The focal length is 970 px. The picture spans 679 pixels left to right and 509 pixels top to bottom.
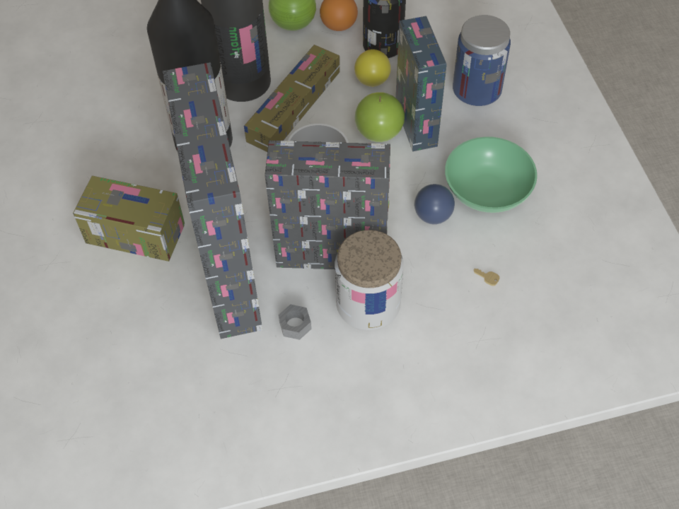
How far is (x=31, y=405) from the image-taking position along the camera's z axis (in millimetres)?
1232

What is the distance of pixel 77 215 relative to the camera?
1307 mm

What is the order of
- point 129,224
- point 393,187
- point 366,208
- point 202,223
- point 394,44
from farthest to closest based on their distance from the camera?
point 394,44
point 393,187
point 129,224
point 366,208
point 202,223

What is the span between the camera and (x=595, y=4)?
2.935 metres

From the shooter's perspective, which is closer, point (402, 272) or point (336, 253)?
point (402, 272)

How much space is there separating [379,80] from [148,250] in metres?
0.445

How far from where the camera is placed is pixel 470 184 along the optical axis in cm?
141.0

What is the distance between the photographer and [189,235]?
137.2 centimetres

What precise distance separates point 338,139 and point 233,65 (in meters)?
0.217

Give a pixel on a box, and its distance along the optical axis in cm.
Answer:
[129,218], 129.8 cm

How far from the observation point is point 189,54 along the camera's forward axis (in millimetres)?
1261

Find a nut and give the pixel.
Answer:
(291, 314)

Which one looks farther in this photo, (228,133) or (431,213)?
(228,133)

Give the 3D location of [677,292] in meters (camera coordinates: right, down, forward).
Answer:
(0.457, 0.051, 1.310)

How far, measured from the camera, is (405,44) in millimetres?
1348

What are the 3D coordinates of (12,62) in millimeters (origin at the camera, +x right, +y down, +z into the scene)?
(-527, -309, 1563)

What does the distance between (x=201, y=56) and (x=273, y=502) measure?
578mm

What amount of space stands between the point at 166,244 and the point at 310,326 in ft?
0.754

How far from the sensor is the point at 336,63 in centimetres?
151.2
